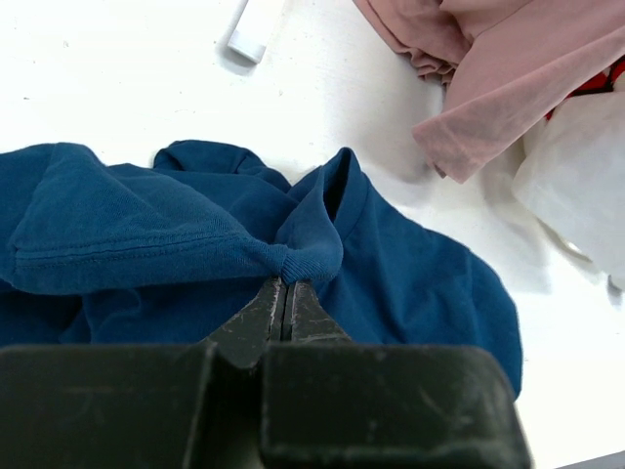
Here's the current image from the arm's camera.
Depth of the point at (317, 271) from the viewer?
0.139 metres

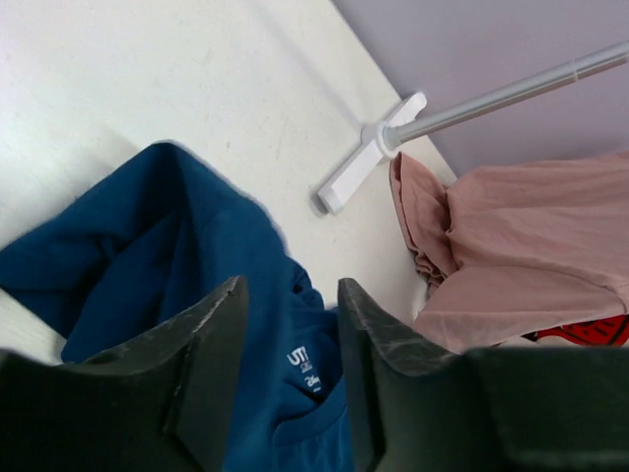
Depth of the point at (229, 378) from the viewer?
0.112 metres

